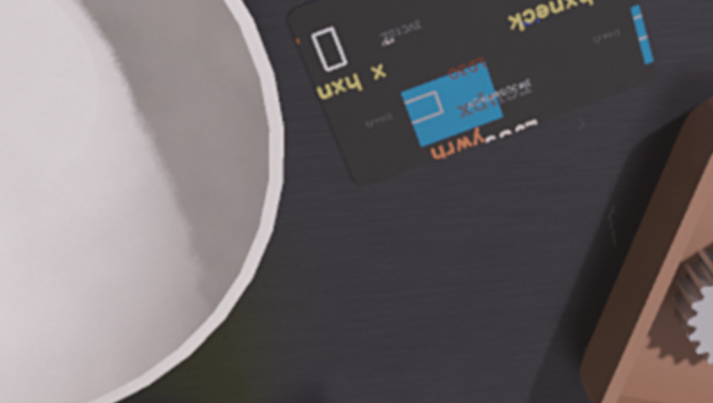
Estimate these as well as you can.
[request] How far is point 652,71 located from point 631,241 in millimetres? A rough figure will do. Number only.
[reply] 53
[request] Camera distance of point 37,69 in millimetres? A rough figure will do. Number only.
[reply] 286
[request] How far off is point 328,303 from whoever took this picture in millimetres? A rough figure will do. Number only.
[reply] 331
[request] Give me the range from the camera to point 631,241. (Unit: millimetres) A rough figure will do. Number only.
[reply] 331
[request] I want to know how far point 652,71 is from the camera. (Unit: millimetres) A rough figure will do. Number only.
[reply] 305
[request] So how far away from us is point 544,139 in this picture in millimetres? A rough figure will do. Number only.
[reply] 313
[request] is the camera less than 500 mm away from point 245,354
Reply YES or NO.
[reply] YES
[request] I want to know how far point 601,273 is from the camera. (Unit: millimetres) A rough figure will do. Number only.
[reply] 335
